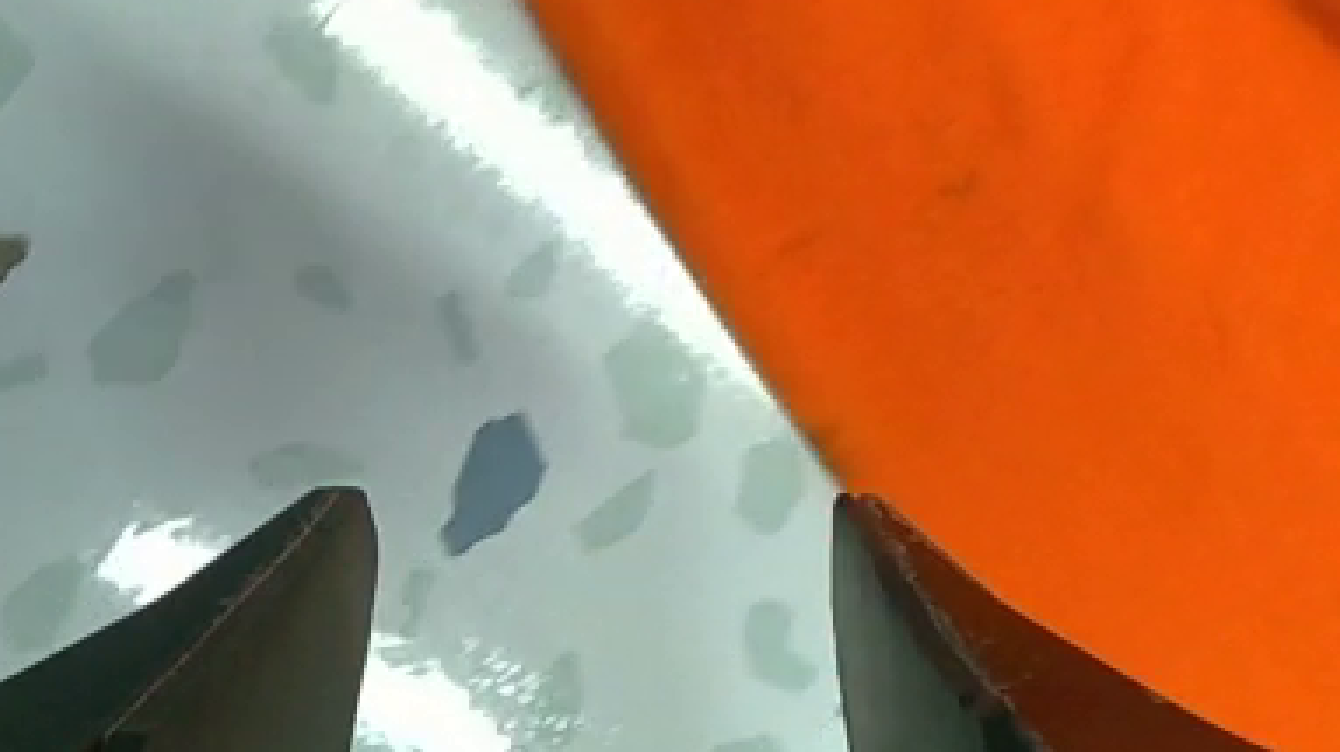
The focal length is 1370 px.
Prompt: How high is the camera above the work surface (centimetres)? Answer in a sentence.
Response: The camera is at 18.0 centimetres.

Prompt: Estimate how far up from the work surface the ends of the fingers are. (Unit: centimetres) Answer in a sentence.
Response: I'd estimate 4.9 centimetres.

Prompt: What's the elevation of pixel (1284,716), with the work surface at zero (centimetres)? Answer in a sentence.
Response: It's 0.0 centimetres up.

